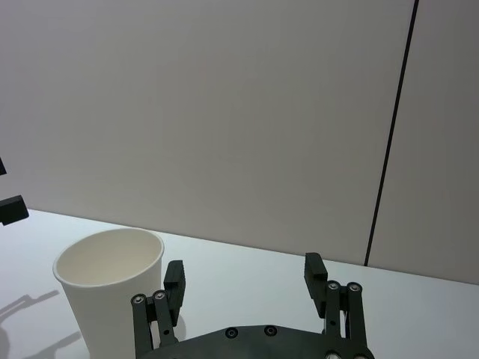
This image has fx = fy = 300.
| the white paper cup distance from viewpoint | 27.6 centimetres |
